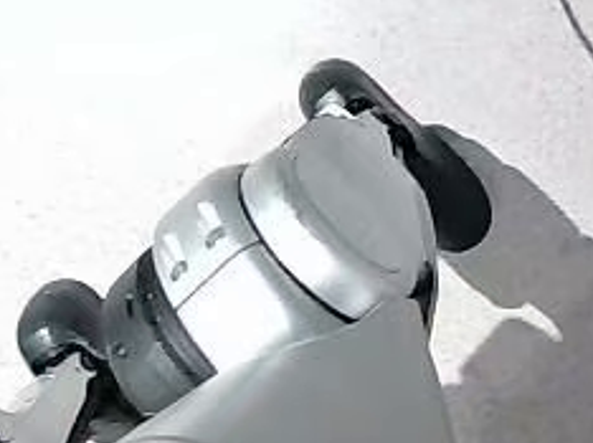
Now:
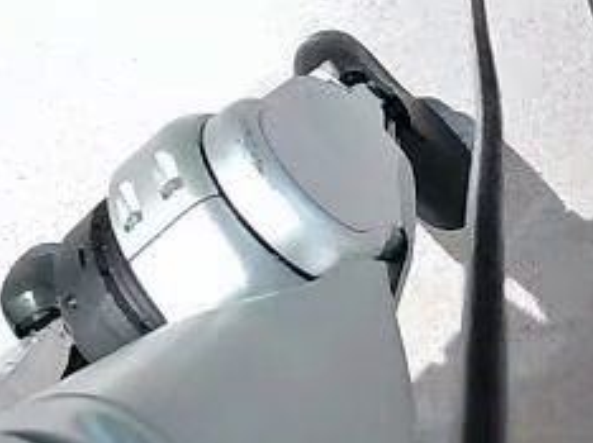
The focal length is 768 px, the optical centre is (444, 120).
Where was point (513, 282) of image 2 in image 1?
[523, 302]
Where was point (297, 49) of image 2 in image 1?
[303, 78]
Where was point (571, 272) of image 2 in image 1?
[580, 291]
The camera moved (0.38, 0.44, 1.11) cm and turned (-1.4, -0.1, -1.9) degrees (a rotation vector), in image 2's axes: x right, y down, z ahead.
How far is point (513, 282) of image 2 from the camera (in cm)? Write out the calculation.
In image 1: (523, 302)
Lens distortion: small
With the camera's turn undone = (523, 302) rotated by (1.4, 0.1, 1.9) degrees = (518, 285)
Shift in x = 518 - 513 = 5 px, too small to triangulate
Depth ≈ 64.7 cm
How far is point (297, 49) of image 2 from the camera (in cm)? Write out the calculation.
In image 1: (303, 78)
Lens distortion: small
With the camera's turn undone = (303, 78) rotated by (1.4, 0.1, 1.9) degrees = (306, 55)
Shift in x = 306 - 297 = 9 px, too small to triangulate
Depth ≈ 60.8 cm
